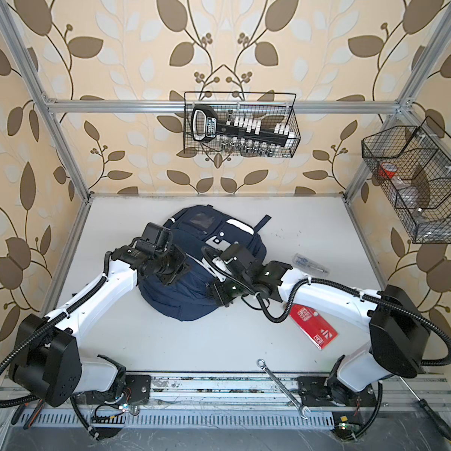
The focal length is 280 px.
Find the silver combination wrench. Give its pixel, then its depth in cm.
(261, 363), 79.9 cm
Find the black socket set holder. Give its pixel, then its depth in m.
(206, 126), 0.876 m
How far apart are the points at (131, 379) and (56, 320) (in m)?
0.43
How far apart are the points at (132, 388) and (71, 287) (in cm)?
40.7
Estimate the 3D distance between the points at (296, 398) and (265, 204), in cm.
72.7
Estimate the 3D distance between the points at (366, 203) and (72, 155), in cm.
123.5
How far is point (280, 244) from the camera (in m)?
1.07
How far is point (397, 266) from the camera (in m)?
0.97
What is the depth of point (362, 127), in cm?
100.9
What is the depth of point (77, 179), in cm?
119.4
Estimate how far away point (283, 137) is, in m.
0.83
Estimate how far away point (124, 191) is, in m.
1.25
